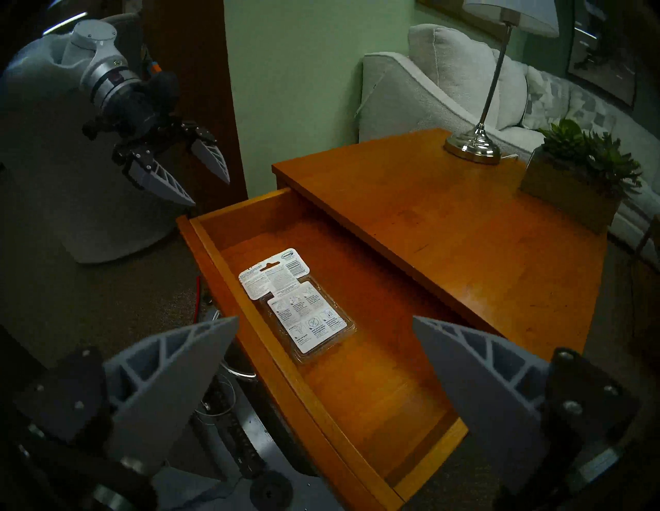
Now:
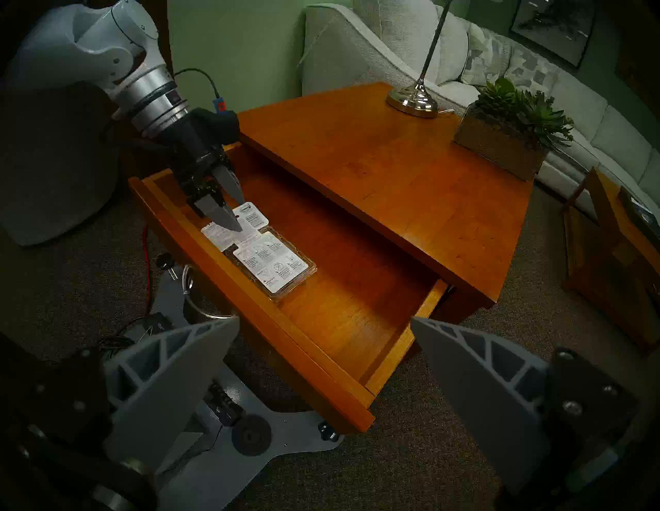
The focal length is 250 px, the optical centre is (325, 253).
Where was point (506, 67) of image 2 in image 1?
[566, 110]
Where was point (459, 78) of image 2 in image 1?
[520, 123]
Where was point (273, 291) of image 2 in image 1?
[304, 351]
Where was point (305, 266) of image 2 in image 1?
[343, 324]
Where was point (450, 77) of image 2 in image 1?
[510, 122]
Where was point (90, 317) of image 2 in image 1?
[134, 341]
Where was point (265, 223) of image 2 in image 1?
[306, 272]
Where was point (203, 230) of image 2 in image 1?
[241, 275]
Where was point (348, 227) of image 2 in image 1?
[398, 282]
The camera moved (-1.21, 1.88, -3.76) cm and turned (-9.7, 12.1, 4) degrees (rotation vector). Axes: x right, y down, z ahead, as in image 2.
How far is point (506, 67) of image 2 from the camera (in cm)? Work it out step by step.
Same point in image 1: (566, 110)
Lens distortion: too large to triangulate
Estimated depth ≈ 170.8 cm
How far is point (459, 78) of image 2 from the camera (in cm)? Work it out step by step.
Same point in image 1: (520, 123)
Lens distortion: too large to triangulate
Estimated depth ≈ 158.3 cm
